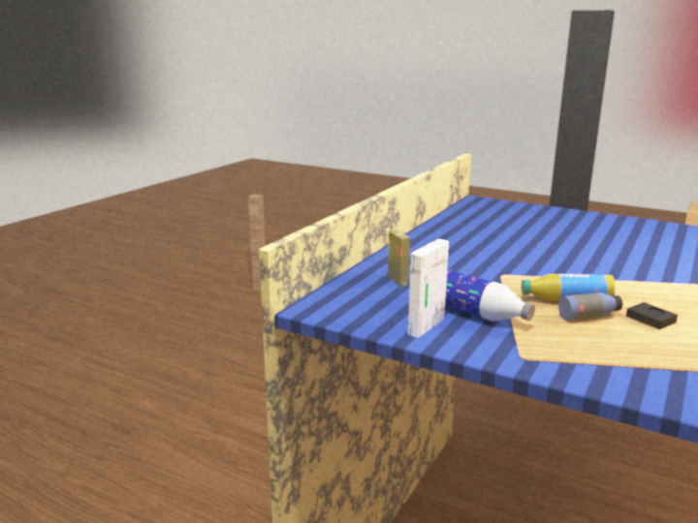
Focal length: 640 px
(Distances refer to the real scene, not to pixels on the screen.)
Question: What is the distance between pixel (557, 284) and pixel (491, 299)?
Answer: 17 cm

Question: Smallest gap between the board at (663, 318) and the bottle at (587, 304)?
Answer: 1 cm

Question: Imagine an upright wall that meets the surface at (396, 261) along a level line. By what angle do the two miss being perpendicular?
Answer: 90 degrees

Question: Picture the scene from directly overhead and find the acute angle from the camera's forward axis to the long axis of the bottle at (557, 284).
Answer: 87 degrees

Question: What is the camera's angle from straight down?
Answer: 70 degrees

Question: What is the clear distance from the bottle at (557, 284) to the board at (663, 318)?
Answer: 4 cm

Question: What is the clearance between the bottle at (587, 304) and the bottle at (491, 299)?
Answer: 7 cm

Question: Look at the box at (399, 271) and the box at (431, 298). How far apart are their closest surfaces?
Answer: 15 cm

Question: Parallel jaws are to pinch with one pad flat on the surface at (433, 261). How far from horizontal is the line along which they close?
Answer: 0 degrees

